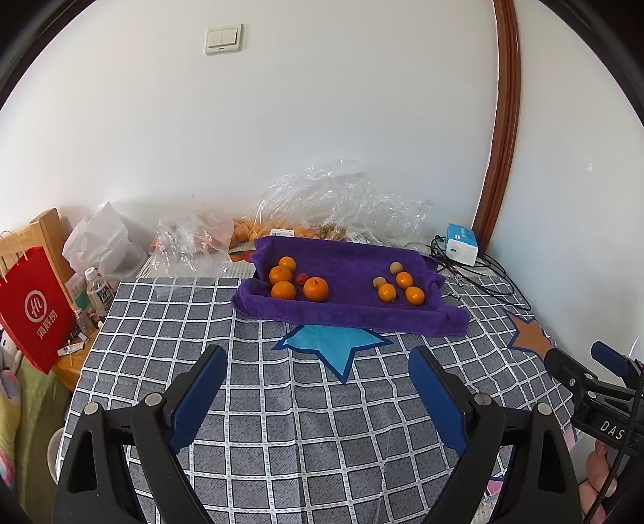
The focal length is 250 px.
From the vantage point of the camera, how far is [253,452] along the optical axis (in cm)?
20.9

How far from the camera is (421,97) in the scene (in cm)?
47.7

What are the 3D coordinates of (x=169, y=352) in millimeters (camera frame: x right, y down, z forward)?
(-211, 104, 297)

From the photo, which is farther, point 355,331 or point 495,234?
point 495,234

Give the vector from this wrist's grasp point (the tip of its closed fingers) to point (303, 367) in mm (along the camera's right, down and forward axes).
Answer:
(-19, 79, 178)

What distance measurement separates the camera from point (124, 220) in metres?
0.558

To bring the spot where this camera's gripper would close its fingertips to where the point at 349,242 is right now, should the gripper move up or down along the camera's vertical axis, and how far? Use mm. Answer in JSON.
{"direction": "up", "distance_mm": 113}

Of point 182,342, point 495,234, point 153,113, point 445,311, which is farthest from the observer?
point 495,234

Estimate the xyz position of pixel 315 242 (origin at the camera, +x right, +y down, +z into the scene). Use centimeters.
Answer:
(-0.5, -7.8, 51.8)

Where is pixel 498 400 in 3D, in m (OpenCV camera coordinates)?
(0.259, 0.174, 0.254)

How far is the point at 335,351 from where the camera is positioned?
1.109ft

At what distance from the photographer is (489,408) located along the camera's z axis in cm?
6.2

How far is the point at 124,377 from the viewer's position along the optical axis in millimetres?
239

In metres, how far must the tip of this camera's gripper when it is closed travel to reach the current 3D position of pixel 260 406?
0.181

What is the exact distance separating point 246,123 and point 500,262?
2.701 ft

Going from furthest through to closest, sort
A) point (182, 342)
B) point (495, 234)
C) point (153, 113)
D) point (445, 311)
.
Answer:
point (495, 234) → point (153, 113) → point (445, 311) → point (182, 342)

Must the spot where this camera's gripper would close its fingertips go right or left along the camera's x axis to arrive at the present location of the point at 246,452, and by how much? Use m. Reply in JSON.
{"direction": "left", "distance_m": 0.075}

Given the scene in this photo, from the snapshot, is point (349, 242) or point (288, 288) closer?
point (288, 288)

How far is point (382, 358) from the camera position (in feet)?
1.083

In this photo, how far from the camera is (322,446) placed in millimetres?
221

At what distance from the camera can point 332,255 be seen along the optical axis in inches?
20.54

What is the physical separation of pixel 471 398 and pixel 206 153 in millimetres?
654

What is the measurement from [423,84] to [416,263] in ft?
1.579

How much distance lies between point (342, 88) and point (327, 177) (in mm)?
246

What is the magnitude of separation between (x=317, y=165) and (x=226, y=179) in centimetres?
22.8

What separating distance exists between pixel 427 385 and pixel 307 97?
609 millimetres
